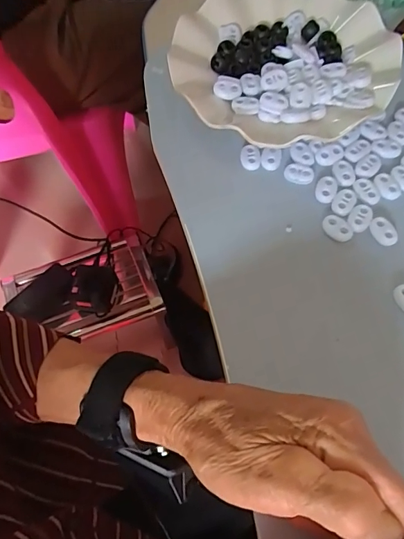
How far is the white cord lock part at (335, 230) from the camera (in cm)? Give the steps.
Endpoints: (325, 217), (349, 240)
True span ≈ 2.3 cm
Span in pixels = √((349 - 325)² + (240 - 217)²) = 33 px
Focal length ≈ 440 px
Depth = focal length · true span / span in pixels = 440 · 2.3 / 33 = 30.7 cm
